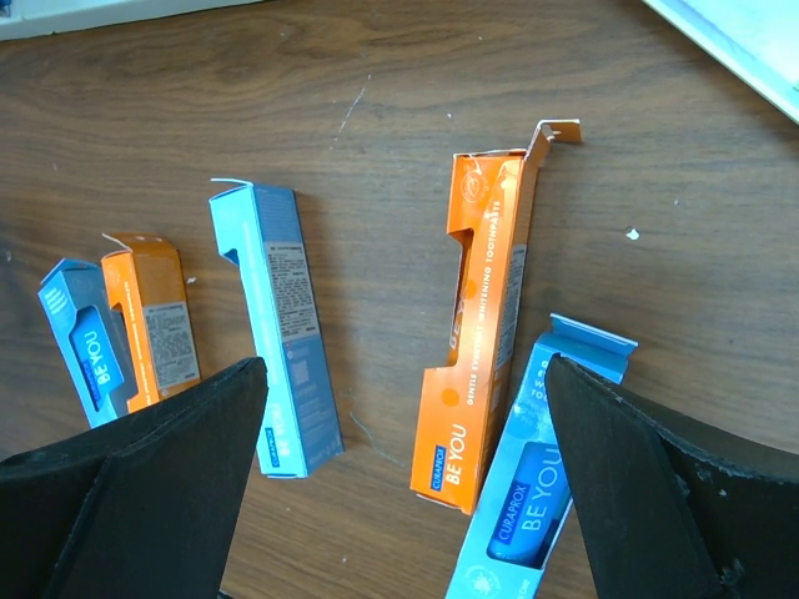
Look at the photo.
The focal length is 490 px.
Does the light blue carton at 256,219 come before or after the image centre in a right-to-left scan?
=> After
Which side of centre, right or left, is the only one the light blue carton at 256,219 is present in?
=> Left
